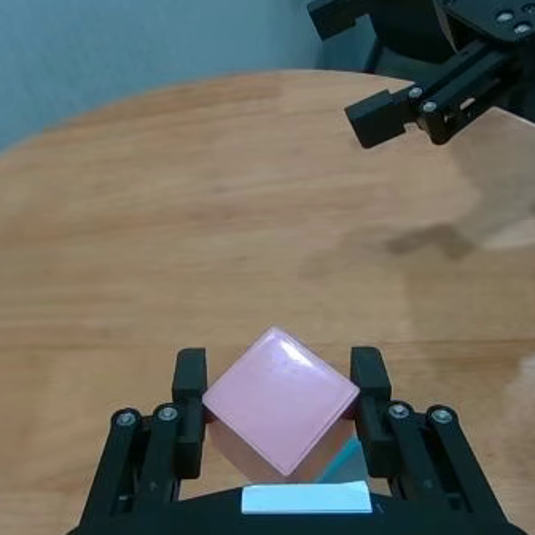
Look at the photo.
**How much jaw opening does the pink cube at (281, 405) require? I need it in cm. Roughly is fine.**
3 cm

